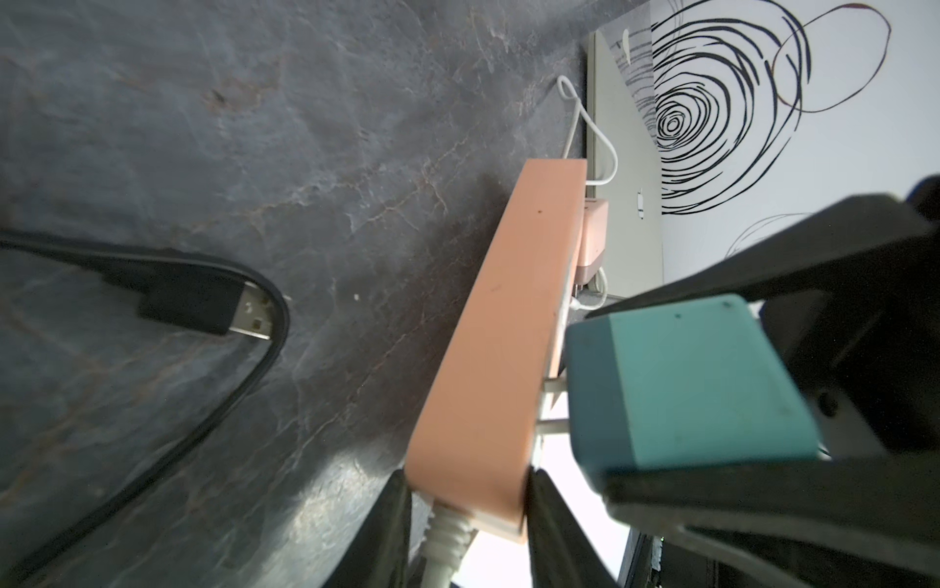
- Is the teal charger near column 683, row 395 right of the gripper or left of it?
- right
